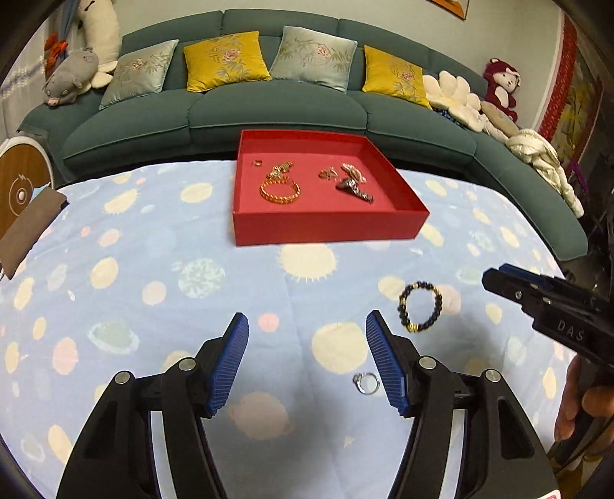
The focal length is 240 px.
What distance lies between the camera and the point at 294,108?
76.2cm

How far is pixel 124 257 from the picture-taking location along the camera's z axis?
0.226 metres

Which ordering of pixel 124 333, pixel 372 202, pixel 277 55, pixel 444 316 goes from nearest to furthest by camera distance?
pixel 124 333
pixel 444 316
pixel 372 202
pixel 277 55

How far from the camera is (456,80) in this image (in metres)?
1.059

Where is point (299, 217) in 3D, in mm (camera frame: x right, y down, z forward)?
(-9, -42, 242)

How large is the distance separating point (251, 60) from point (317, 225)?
1.154 meters

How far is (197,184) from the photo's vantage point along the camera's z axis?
1.076 feet

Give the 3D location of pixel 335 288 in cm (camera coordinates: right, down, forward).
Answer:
(2.8, 3.1, 24.3)

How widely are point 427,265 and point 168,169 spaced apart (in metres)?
0.438

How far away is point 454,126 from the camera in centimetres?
94.6

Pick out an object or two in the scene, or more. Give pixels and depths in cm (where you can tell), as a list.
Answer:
- silver ring (367, 383)
- gold bracelet (280, 192)
- watch (355, 188): 34.9 cm
- sofa (276, 111): 74.8 cm
- red tray (326, 228): 26.4 cm

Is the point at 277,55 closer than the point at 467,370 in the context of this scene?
No

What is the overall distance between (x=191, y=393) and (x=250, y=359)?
132mm

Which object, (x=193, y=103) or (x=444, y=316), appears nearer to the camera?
(x=444, y=316)

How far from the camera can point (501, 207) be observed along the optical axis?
1.496ft

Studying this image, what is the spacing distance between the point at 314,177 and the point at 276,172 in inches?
2.49

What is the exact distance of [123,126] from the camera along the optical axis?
0.617 metres

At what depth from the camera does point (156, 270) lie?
0.224m
